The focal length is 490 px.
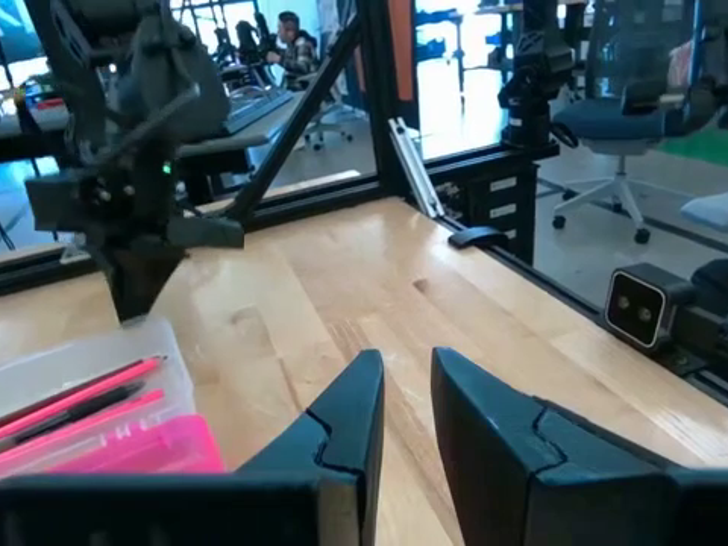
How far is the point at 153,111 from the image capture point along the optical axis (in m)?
0.329

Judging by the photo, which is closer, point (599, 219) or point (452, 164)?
point (452, 164)

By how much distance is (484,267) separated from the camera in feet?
1.568

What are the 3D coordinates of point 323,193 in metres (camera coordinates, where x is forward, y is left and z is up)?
(0.713, 0.059, 0.115)

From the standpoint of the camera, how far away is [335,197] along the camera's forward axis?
67.6 cm

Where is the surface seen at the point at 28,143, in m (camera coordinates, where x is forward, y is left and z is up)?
(0.972, 0.676, 0.261)

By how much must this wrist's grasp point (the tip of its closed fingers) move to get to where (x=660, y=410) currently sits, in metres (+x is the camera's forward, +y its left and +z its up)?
(0.182, -0.168, -0.061)

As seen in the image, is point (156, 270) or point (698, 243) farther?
point (698, 243)

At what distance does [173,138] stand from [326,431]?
12.86 inches

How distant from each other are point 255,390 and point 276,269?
20.3 cm

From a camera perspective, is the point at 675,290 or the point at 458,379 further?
the point at 675,290

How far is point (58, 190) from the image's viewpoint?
1.108 ft

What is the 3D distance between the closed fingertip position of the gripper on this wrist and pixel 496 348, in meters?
0.272

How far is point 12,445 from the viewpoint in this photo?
12.34 inches

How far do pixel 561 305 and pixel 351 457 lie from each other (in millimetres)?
376

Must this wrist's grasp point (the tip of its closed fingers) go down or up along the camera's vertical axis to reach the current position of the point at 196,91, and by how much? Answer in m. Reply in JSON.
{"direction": "up", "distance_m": 0.146}

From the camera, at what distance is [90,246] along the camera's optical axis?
375 millimetres

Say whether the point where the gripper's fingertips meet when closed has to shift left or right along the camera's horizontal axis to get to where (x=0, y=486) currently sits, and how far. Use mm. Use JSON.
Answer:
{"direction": "left", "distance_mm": 35}

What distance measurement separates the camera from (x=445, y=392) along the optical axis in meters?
0.093

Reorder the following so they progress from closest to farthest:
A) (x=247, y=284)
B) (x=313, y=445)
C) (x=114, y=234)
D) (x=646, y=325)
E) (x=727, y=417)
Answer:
(x=313, y=445), (x=727, y=417), (x=646, y=325), (x=114, y=234), (x=247, y=284)

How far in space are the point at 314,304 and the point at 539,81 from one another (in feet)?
1.602

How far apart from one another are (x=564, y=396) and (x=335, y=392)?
270 millimetres

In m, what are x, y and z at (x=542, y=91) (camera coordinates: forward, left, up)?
(0.712, -0.257, 0.261)

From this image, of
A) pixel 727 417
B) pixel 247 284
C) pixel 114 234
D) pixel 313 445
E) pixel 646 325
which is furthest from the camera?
pixel 247 284

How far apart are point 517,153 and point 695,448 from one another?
0.558m

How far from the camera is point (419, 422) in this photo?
0.308m

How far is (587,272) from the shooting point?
2028 mm
